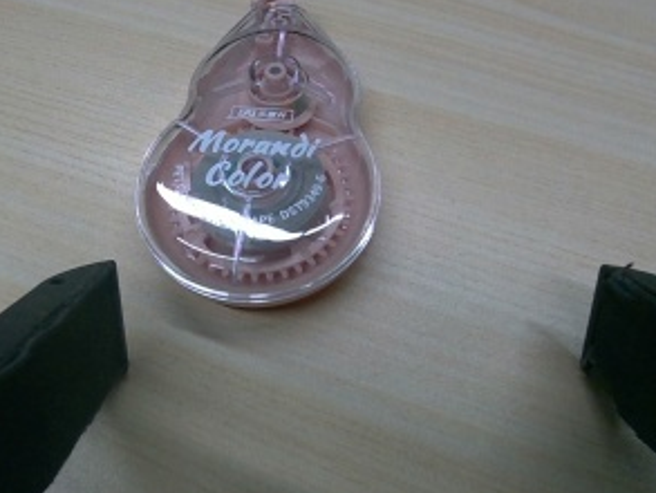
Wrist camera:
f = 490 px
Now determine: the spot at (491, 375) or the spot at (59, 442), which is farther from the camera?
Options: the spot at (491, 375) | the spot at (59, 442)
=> the spot at (491, 375)
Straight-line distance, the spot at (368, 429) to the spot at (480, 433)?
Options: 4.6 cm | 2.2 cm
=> 2.2 cm
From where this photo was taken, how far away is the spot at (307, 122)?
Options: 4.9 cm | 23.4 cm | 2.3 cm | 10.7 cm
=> 10.7 cm
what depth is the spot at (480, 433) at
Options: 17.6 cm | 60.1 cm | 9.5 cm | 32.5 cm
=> 9.5 cm
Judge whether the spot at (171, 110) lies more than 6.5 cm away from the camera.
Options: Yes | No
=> Yes
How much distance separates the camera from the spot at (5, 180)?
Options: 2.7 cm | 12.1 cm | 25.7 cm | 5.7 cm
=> 12.1 cm
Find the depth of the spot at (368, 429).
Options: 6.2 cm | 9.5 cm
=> 9.5 cm
